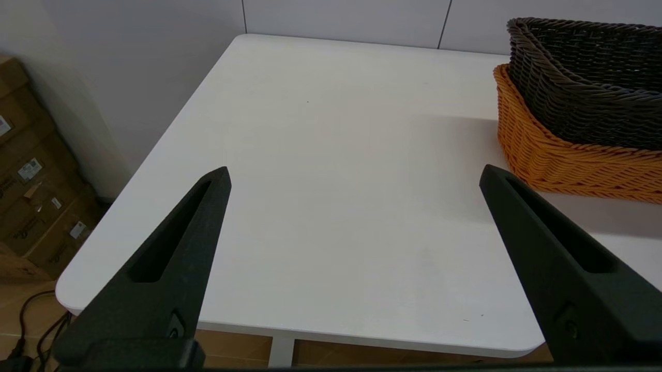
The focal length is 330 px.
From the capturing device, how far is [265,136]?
17.47 inches

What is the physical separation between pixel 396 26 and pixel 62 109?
2.751ft

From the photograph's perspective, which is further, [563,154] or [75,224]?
[75,224]

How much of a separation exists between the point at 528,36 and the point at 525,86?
64mm

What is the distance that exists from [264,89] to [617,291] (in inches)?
20.61

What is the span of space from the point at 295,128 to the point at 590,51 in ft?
1.422

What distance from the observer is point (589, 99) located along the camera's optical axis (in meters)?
0.327

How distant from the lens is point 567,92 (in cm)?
33.0

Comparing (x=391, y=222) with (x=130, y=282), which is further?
(x=391, y=222)

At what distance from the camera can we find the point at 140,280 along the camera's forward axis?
7.4cm

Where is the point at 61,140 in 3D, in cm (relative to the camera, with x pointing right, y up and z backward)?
(-75.4, 13.8, -90.6)

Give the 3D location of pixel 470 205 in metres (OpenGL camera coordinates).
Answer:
(0.156, -0.018, -0.385)

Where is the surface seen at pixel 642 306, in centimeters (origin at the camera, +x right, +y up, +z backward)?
(6.1, -2.3, -6.6)

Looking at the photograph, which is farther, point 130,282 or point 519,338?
point 519,338

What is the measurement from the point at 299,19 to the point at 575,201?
1.844ft

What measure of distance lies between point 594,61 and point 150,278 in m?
0.615

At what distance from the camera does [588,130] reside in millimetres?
351

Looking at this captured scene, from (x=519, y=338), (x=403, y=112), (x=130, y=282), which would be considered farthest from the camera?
(x=403, y=112)

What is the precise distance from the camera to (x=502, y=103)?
0.450 m

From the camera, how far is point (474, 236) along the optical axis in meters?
0.352

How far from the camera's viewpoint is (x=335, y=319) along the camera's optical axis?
278 millimetres

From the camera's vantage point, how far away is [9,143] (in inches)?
30.28

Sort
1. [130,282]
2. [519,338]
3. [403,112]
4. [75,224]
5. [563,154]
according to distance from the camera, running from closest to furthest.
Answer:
[130,282] → [519,338] → [563,154] → [403,112] → [75,224]
